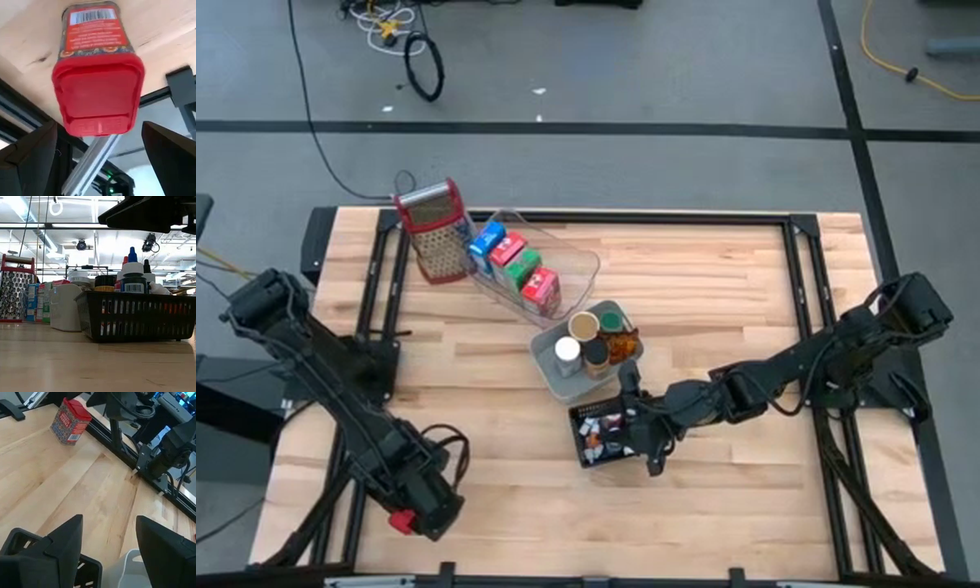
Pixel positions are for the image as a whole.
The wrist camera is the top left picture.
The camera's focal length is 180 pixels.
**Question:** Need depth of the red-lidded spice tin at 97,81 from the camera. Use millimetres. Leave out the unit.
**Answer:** 93

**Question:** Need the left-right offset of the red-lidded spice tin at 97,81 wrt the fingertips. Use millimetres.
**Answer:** left 4

